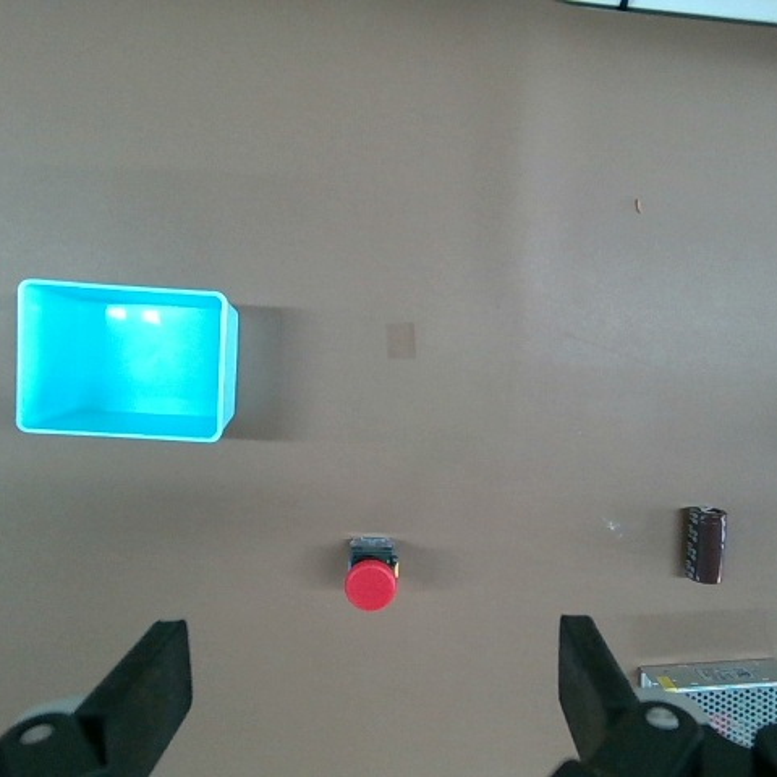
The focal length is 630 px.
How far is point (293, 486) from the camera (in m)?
0.53
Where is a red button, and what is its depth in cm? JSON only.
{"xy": [371, 583], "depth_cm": 46.4}
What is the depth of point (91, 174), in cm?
49.5
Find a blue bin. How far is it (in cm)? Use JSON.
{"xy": [115, 360], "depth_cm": 50.9}
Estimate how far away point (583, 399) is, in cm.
53.9
